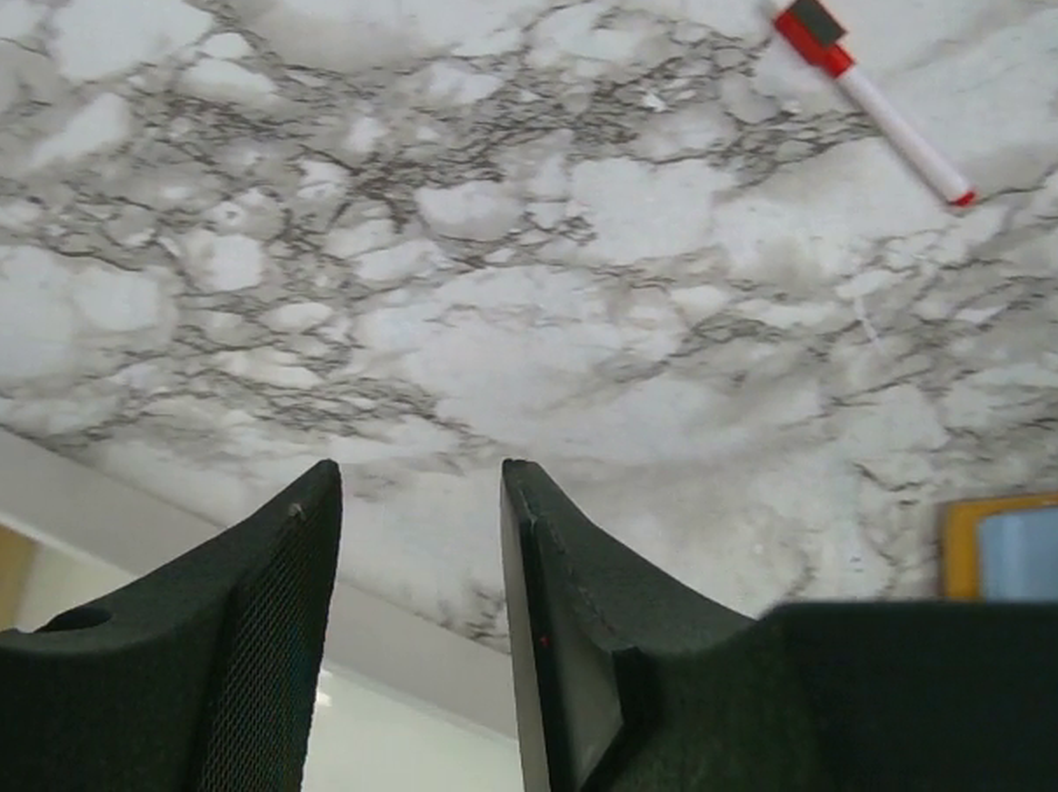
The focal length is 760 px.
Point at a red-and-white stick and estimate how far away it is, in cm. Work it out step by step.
Pixel: (808, 27)
Endpoints: (788, 5), (975, 194)
Apparent size = √((975 − 788)² + (194 − 5)²) = 266 px
Real size ≈ 10.3 cm
Depth = focal length × real size / apparent size = 760 × 10.3 / 266 = 29.4 cm
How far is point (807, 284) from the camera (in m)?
0.296
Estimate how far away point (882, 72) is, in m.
0.298
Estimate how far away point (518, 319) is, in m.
0.289
